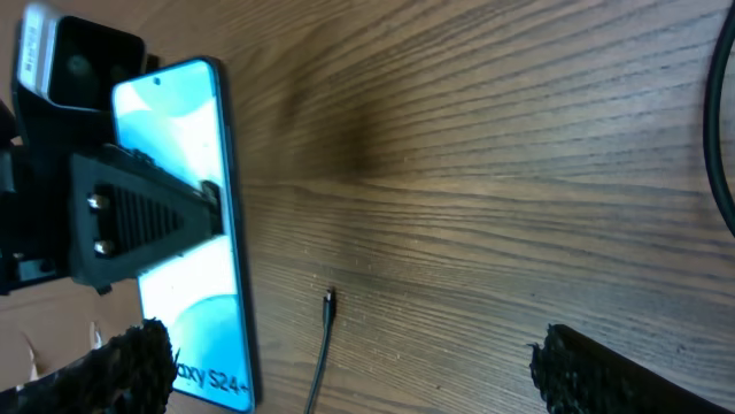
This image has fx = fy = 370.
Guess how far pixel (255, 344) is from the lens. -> Roughly 16.6 centimeters from the viewpoint.
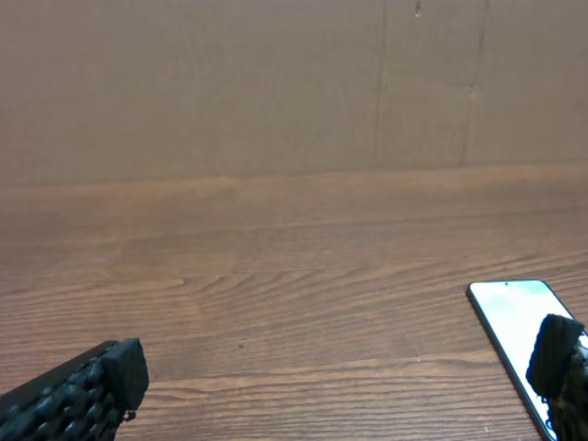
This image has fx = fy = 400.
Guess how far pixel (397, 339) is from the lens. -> Roughly 31.5 centimeters from the viewpoint.
